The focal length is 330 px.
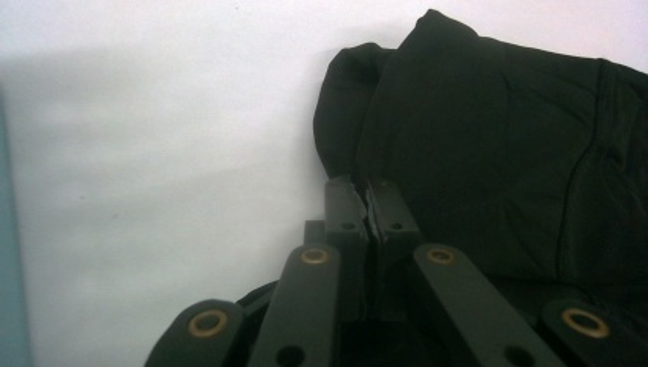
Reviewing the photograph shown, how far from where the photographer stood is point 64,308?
0.100 metres

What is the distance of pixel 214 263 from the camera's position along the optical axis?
11.4 centimetres

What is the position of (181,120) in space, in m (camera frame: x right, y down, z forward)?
(-0.054, -0.024, 0.126)

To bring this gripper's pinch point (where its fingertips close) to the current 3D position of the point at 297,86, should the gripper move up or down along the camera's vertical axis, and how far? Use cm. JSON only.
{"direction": "up", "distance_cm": 5.0}

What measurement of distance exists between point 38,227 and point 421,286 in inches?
4.57

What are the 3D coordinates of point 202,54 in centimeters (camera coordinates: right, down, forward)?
(-5.0, -5.3, 13.6)

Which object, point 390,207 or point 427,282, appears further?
point 390,207

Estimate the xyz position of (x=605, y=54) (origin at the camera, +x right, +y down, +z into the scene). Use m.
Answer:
(0.178, -0.082, 0.208)

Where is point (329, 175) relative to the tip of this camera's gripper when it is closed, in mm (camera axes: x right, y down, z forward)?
(-8, -11, 8)

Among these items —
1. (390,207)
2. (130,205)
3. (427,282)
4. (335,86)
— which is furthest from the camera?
(335,86)

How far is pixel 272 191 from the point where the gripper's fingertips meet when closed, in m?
0.032

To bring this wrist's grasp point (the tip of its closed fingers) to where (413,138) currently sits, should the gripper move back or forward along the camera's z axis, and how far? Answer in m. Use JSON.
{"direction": "forward", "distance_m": 0.028}

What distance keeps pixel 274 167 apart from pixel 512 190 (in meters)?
0.110

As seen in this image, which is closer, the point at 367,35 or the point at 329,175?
the point at 329,175

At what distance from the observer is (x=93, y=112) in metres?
0.118

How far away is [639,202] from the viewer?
17.3cm

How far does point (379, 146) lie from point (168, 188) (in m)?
0.080

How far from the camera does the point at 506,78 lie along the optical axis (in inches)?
7.05

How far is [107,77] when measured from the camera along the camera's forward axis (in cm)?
12.3

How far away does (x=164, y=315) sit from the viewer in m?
0.106

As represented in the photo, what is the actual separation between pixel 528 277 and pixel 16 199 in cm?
18.6

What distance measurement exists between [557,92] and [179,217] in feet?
0.673

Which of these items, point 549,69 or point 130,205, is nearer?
point 130,205

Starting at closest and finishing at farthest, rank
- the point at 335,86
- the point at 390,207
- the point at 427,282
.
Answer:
the point at 427,282 → the point at 390,207 → the point at 335,86

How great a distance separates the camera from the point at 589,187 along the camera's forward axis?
16.8 centimetres

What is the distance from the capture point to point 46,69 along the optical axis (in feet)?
0.389
